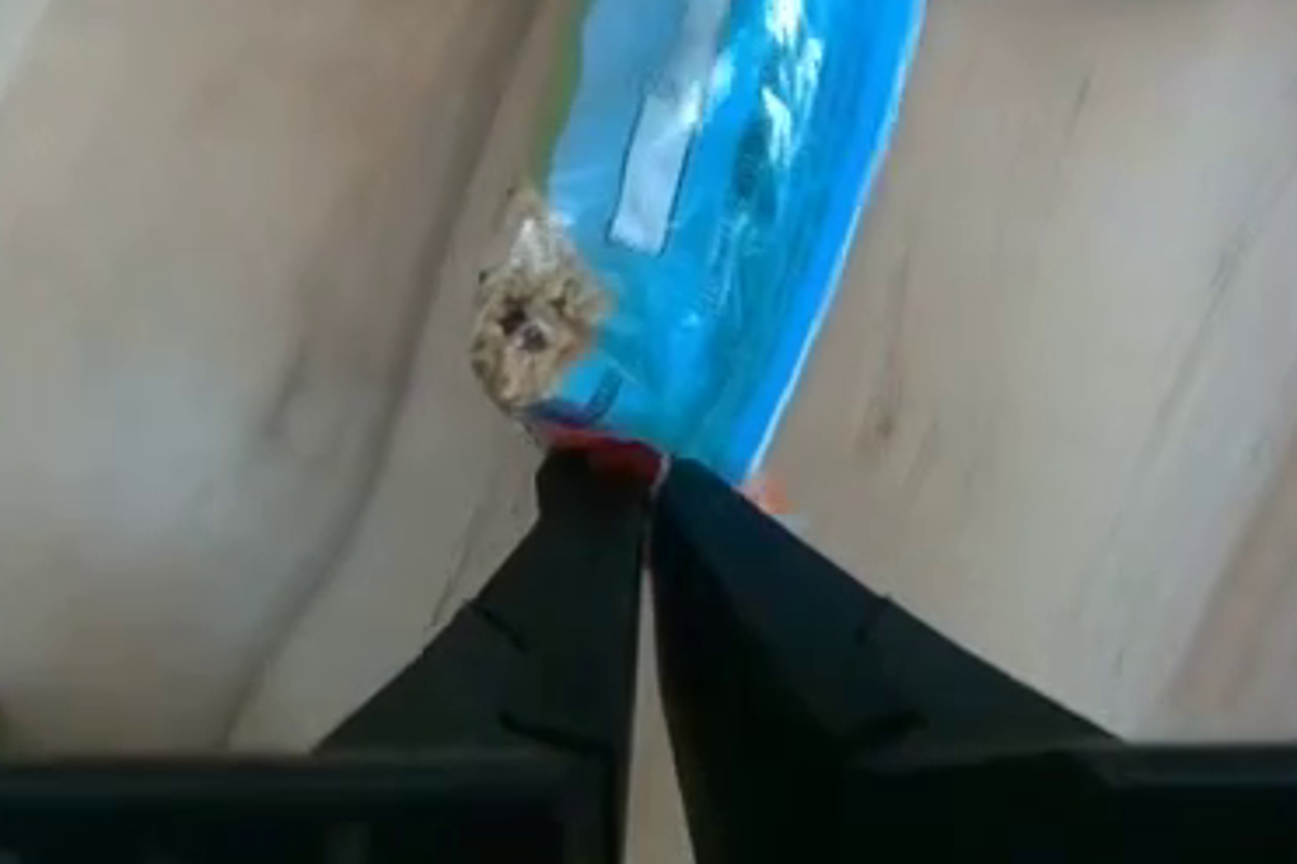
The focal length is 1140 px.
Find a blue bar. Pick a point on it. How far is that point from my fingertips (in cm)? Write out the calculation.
Where the fingertips would meet: at (665, 519), depth ≈ 10.9 cm
Blue bar: at (746, 89), depth ≈ 10.5 cm
Forward = object depth - fingertip depth = 10.5 - 10.9 = -0.4 cm
Right of the fingertips ≈ 0.7 cm
Down from the fingertips ≈ -4.0 cm
Straight-line distance = √(forward² + right² + down²) = √((-0.4)² + 0.7² + (-4.0)²) = 4.1 cm
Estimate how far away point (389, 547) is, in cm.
12.0
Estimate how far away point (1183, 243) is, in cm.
13.1
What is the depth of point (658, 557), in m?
0.094
